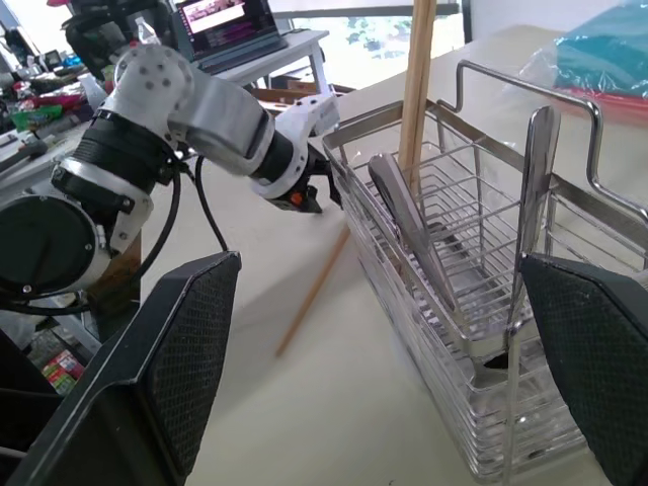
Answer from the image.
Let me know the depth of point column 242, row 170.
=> Around 34.6 cm.
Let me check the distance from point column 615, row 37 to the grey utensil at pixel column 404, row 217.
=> About 49.5 cm.
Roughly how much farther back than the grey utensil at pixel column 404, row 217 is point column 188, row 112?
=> It's 12.4 cm deeper.
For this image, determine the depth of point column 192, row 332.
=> It's about 7.1 cm away.
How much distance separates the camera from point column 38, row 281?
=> Roughly 25.9 cm.
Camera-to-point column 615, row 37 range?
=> It's about 47.6 cm away.
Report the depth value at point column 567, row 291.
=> Close to 8.1 cm.
